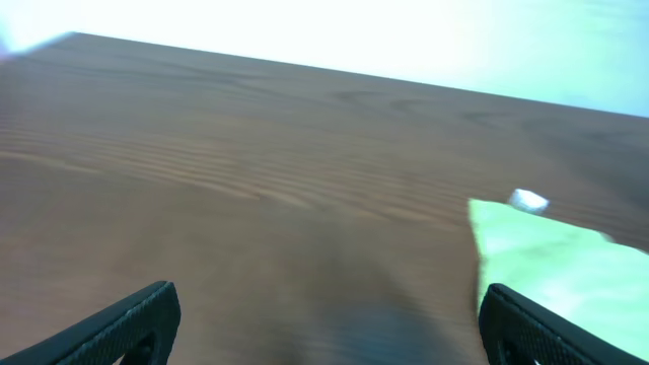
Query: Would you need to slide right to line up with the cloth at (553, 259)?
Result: yes
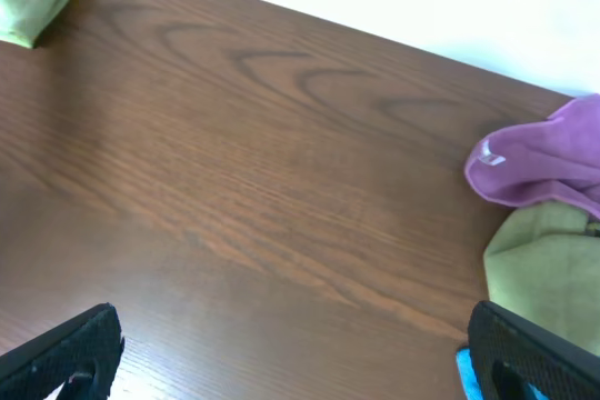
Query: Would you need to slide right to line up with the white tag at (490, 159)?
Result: yes
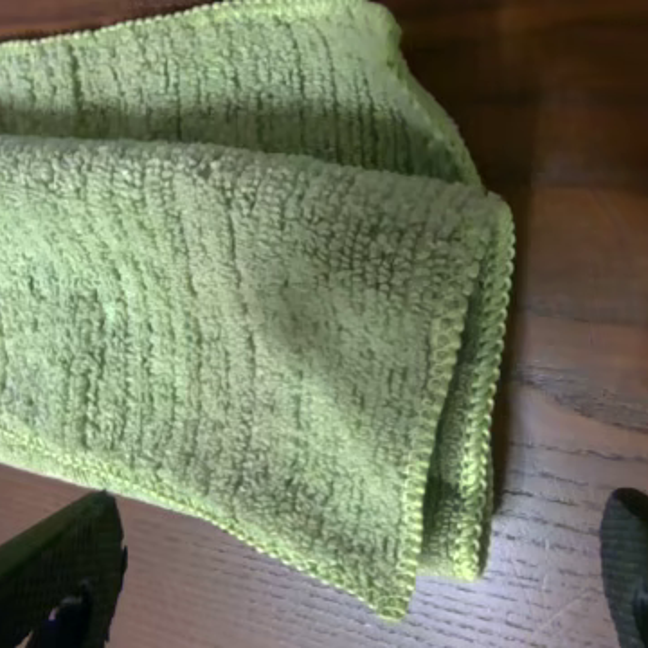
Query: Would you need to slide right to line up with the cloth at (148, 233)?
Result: no
